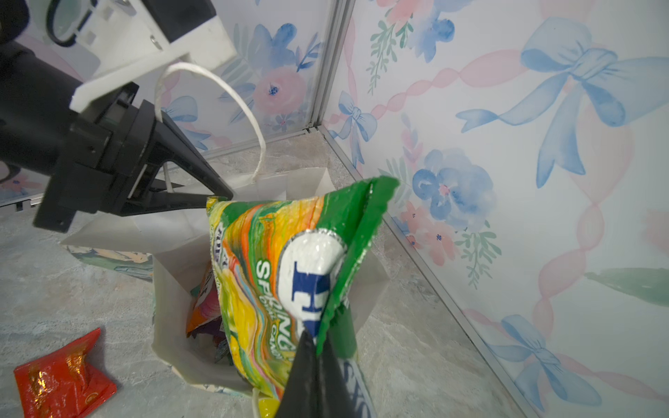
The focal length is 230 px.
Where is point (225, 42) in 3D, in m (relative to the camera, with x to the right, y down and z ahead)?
(-0.054, -0.093, 0.139)

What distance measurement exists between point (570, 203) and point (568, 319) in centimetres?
17.1

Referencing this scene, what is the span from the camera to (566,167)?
0.303m

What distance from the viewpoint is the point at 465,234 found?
0.444 meters

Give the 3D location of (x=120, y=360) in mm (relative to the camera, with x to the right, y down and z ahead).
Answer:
(-278, 201, 332)

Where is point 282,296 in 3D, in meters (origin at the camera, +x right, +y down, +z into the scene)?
(-0.013, 0.030, 0.087)

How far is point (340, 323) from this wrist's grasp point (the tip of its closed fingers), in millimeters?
22

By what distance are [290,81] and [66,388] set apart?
2.087ft

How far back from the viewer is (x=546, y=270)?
1.167ft

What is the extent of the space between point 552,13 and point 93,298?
0.713 m

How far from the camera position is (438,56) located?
386 mm

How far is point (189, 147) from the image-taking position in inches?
7.12

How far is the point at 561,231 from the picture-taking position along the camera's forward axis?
327mm

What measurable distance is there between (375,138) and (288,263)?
20.64 inches

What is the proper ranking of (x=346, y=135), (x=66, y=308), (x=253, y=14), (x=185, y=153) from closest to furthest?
(x=185, y=153), (x=66, y=308), (x=253, y=14), (x=346, y=135)

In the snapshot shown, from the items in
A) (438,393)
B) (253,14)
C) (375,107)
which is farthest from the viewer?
(375,107)

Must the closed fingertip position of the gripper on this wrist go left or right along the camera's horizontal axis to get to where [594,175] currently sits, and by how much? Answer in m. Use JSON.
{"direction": "right", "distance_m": 0.341}

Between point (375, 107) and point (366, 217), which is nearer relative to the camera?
point (366, 217)

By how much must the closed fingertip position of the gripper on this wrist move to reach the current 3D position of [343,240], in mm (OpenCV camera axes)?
(10, -41, -17)

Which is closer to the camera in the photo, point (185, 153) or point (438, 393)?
point (185, 153)

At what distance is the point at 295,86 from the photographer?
1.974 feet

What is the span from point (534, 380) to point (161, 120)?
0.659 meters

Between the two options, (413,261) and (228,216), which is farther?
(413,261)

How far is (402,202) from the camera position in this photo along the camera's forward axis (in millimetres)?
545

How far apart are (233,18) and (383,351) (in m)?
0.614

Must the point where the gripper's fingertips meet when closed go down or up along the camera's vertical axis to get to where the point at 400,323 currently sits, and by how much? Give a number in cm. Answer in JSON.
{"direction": "down", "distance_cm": 15.2}

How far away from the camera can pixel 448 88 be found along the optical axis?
38.9cm
